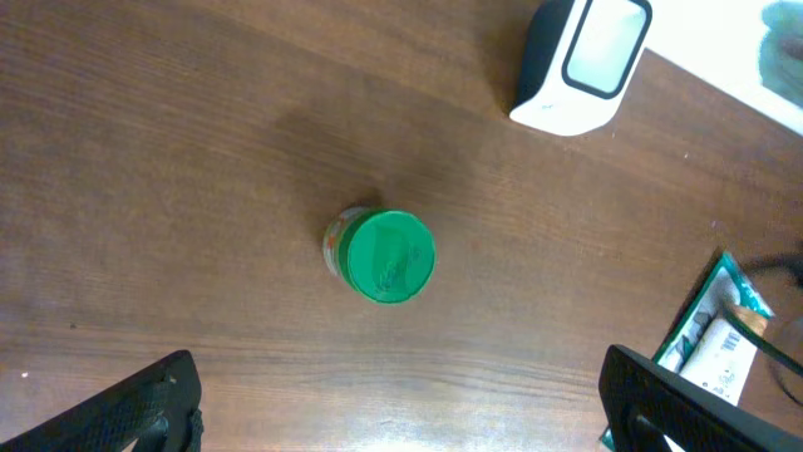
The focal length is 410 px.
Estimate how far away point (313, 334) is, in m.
0.347
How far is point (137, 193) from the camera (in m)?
0.290
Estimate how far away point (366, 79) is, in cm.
34.9
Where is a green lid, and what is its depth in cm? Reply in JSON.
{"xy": [390, 256], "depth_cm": 28.1}
